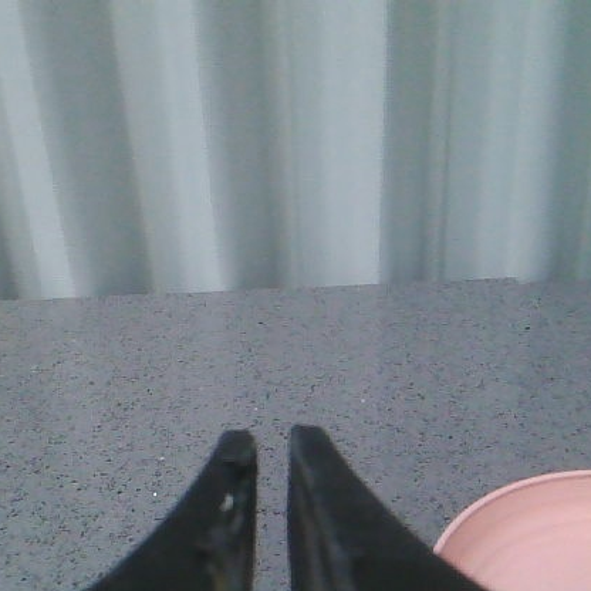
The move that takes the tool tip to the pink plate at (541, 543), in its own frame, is 13.5 cm right, 15.2 cm down and 18.2 cm forward.
